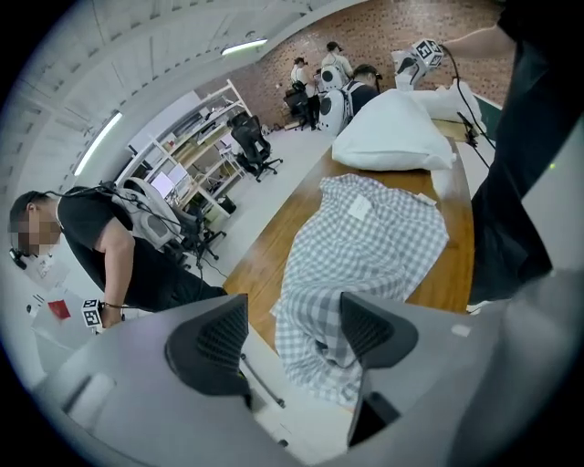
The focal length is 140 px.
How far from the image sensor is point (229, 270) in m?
1.43

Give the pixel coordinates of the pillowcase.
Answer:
[366, 247]

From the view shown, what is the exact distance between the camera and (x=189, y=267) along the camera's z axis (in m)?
1.69

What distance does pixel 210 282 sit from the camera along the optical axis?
1.42 meters
